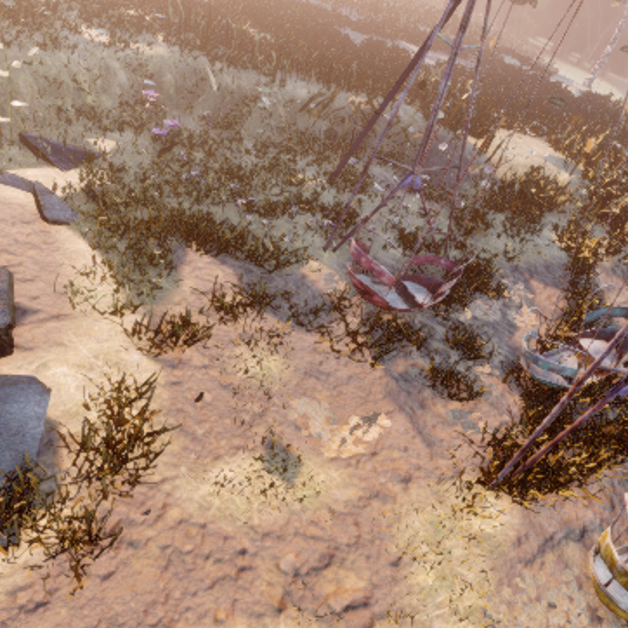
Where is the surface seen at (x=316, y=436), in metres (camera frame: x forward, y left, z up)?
(7.48, -0.07, -1.67)

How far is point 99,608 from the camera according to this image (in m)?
4.99

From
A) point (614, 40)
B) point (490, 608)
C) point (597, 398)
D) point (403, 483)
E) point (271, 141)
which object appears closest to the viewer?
point (490, 608)

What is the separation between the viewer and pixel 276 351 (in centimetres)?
837

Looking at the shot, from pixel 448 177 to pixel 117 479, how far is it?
12771 millimetres

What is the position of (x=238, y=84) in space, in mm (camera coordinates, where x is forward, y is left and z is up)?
(16498, 2016, 6477)

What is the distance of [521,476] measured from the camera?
6759mm

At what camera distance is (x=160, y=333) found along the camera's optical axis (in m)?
8.20

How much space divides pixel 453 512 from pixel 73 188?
8961mm

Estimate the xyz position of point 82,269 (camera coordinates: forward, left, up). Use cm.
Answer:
(908, 348, 65)

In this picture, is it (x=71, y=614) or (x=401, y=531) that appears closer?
(x=71, y=614)

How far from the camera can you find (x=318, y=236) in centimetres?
1171

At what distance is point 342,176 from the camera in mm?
14682

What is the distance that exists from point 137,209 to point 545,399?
8.19 m

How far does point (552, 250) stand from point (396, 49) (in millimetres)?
16992

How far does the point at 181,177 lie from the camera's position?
12056 millimetres

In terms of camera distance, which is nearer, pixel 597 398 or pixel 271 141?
pixel 597 398

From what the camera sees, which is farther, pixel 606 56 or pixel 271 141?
pixel 606 56

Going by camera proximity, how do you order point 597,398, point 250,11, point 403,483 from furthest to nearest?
1. point 250,11
2. point 597,398
3. point 403,483

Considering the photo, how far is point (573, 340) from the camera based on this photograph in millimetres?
9718

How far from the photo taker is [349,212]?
13025mm

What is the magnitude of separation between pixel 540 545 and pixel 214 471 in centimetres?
402

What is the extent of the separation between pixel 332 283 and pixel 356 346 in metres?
1.67
